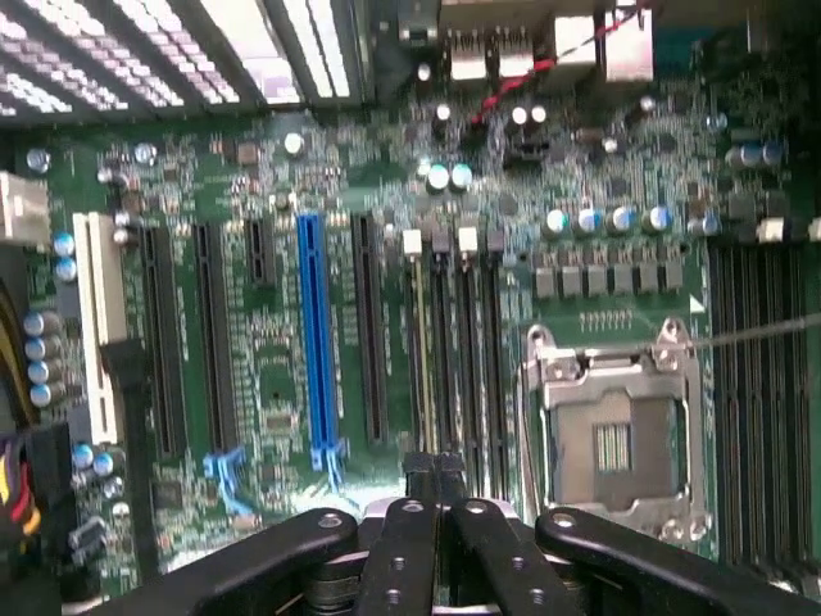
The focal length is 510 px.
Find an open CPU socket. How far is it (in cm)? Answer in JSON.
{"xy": [616, 436], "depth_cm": 20.4}
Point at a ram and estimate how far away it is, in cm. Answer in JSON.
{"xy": [422, 345], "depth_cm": 20.2}
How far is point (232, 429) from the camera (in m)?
0.201
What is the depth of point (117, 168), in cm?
19.8
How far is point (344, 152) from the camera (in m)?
0.201
